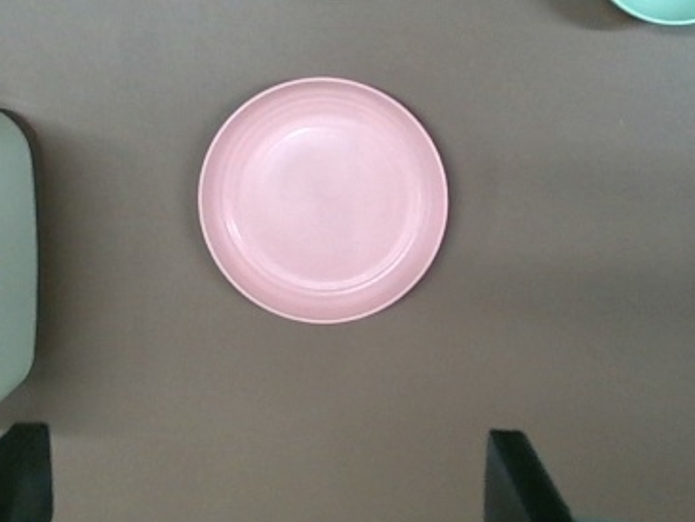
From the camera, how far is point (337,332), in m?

0.636 m

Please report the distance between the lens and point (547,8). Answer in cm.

56.8 cm

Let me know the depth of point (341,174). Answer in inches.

23.7 in

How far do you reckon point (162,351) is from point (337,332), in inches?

6.0 in

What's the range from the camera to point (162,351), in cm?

64.4 cm

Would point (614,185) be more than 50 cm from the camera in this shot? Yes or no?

yes

